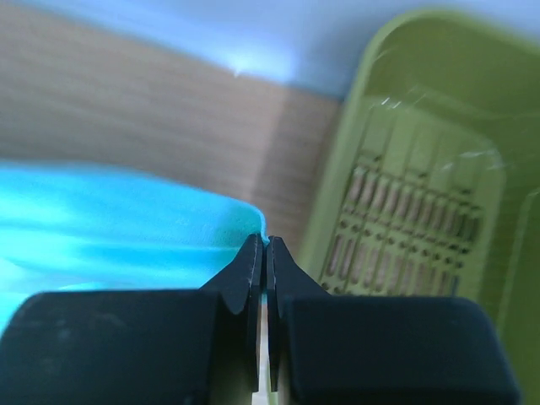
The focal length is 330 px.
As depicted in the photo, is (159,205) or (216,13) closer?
(159,205)

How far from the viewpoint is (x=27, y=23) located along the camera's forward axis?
39.5 cm

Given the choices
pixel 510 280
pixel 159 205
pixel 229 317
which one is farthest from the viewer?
pixel 510 280

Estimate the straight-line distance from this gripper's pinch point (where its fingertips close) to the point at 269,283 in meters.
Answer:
0.060

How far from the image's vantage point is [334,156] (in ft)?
0.832

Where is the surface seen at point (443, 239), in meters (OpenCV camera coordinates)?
(0.218, 0.047, 0.416)

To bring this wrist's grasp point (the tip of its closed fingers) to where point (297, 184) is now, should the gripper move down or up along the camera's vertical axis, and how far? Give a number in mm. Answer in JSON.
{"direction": "up", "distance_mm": 40}

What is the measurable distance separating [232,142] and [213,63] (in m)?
0.106

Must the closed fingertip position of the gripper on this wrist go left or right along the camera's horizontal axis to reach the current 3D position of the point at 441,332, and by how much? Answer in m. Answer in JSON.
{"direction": "right", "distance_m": 0.019}

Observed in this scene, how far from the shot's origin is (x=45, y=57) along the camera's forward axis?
0.394m

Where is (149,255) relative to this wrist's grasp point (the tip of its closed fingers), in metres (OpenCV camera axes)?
(-0.072, 0.015, 0.054)

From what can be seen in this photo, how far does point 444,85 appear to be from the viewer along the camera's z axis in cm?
37.2

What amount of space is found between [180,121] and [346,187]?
221 millimetres

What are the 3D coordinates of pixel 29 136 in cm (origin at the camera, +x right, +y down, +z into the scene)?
(-28.3, -7.7, 38.2)

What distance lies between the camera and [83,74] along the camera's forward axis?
0.398m

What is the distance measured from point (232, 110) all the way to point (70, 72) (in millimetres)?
199

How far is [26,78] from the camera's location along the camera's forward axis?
389 mm

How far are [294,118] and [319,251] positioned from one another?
0.563 feet

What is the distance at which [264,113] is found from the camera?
0.423 metres

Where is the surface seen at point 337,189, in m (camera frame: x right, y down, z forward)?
(0.080, -0.016, 0.405)

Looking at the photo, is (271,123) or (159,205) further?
(271,123)

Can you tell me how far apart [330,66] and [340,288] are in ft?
0.915

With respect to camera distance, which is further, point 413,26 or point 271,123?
point 271,123

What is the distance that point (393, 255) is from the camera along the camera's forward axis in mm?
406

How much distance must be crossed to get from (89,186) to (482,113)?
0.428 meters

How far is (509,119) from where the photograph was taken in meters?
0.388

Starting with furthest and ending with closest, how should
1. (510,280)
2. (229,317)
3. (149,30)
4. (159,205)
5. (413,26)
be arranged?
1. (149,30)
2. (510,280)
3. (413,26)
4. (159,205)
5. (229,317)
